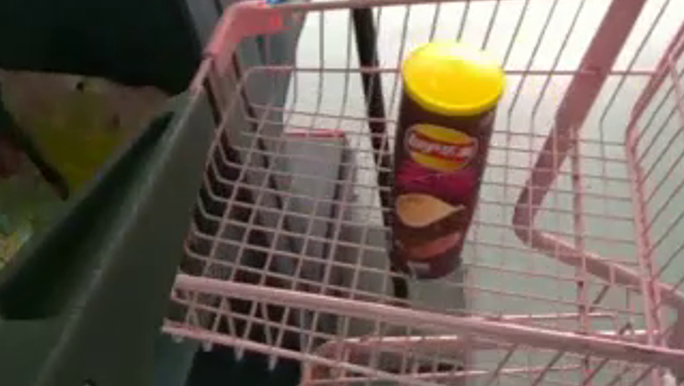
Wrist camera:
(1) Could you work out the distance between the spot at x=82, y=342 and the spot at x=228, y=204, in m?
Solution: 0.601
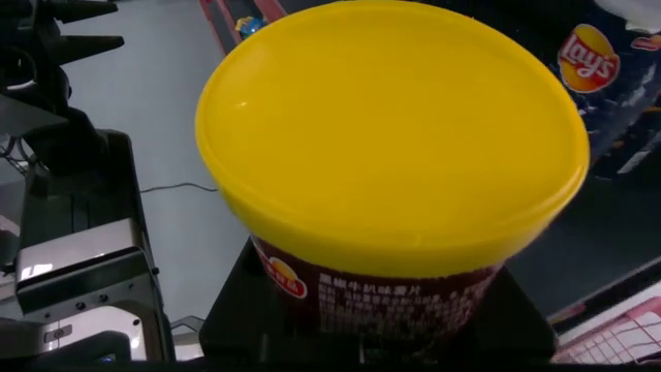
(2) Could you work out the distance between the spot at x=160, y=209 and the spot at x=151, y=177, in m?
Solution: 0.198
